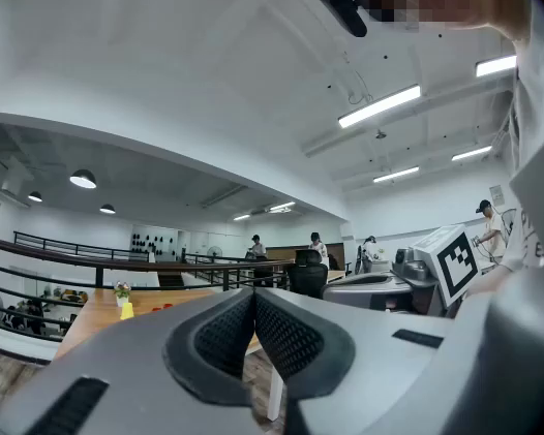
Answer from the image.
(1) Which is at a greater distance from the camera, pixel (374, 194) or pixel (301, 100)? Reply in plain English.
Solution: Pixel (374, 194) is the farther one.
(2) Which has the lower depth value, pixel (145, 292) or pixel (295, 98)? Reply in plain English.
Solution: Pixel (145, 292) is closer.
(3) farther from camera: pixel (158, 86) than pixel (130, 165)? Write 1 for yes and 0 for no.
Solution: 0
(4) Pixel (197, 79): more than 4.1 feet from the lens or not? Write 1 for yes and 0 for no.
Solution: 1
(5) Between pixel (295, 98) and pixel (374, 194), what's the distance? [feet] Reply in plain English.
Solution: The distance is about 13.1 feet.
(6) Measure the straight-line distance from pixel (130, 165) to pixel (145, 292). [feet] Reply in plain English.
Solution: About 13.3 feet apart.
